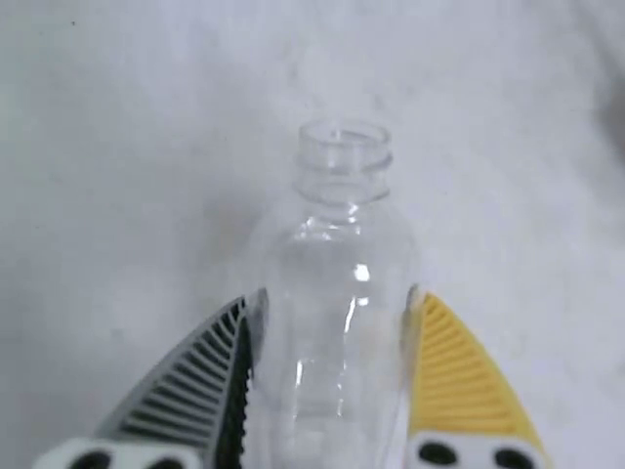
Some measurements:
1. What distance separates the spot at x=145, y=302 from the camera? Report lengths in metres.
Approximately 0.152 m
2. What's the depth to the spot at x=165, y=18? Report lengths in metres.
Approximately 0.133 m
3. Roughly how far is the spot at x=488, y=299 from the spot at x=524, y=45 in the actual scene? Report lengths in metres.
Approximately 0.077 m
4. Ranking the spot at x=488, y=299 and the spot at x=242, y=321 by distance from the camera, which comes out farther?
The spot at x=488, y=299
